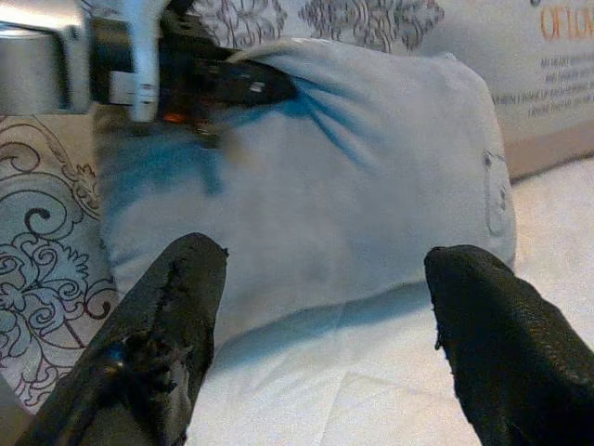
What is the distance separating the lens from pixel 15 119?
26.9 cm

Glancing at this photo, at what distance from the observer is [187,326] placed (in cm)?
7.1

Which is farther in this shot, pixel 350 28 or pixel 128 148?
pixel 350 28

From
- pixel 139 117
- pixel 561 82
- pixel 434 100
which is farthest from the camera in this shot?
pixel 561 82

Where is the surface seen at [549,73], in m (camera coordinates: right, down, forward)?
(0.367, -0.211, 0.541)

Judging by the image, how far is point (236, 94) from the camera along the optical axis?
0.258 m

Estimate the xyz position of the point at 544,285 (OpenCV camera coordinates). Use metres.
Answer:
(0.266, 0.071, 0.400)

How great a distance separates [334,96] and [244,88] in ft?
0.231

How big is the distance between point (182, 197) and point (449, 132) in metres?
0.229

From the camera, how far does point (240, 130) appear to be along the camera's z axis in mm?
276

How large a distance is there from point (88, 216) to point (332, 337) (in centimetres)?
22.5

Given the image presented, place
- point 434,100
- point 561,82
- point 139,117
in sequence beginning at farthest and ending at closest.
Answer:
1. point 561,82
2. point 434,100
3. point 139,117

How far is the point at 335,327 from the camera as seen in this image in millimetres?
345

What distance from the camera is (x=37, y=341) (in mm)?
268

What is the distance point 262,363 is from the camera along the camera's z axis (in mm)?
314

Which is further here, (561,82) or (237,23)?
(561,82)

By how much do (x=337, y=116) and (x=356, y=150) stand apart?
3.0cm

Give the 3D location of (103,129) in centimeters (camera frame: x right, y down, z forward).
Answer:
(-14.0, -6.5, 27.1)

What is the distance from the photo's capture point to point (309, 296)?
307 millimetres

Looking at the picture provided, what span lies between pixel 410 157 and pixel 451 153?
43 millimetres

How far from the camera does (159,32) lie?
216mm

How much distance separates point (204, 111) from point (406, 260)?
20.0cm

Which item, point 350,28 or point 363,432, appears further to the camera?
point 350,28
